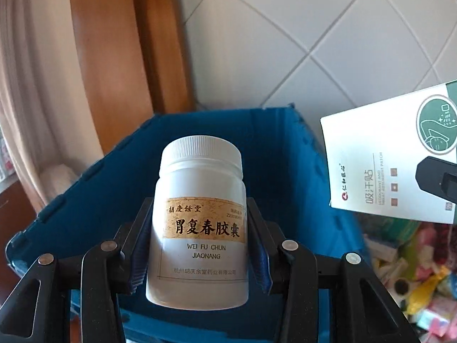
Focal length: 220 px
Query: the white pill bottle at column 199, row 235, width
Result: I'd put it at 4.1 centimetres.
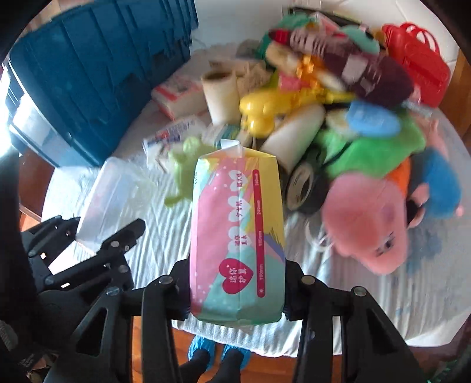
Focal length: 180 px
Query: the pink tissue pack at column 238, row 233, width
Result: I'd put it at 4.4 centimetres.
